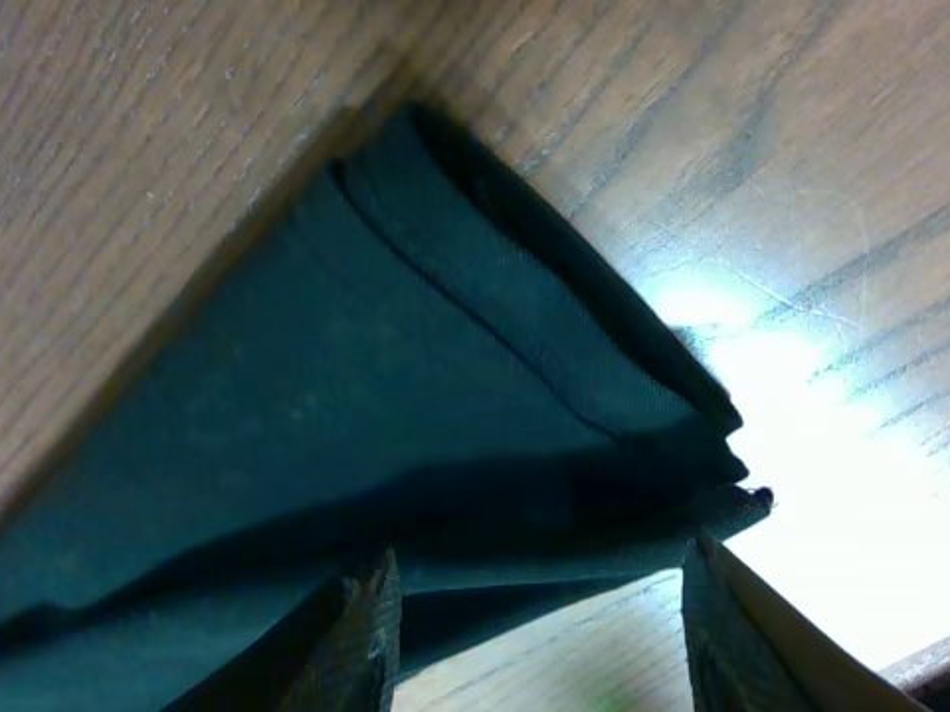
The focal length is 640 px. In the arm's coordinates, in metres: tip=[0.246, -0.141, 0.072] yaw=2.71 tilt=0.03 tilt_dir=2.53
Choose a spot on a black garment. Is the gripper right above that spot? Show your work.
Black garment: pixel (426, 394)
Spot straight below the gripper: (529, 362)
Error right in the picture ≈ -0.027 m
Error up in the picture ≈ -0.010 m
Picture right, in the arm's axes = (cos(yaw), sin(yaw)) = (cos(2.71), sin(2.71)) = (-0.908, 0.418)
Picture up, in the arm's axes = (-sin(yaw), cos(yaw)) = (-0.418, -0.908)
Move = error right * picture right + error up * picture up = -0.027 * (-0.908, 0.418) + (-0.010) * (-0.418, -0.908) = (0.029, -0.002) m
Goal = tip + move = (0.246, -0.141) + (0.029, -0.002) = (0.275, -0.143) m
Distance to move = sqrt(0.029^2 + (-0.002)^2) = 0.029 m
Lined up (within 0.02 m)? 0.029 >= 0.02, so no
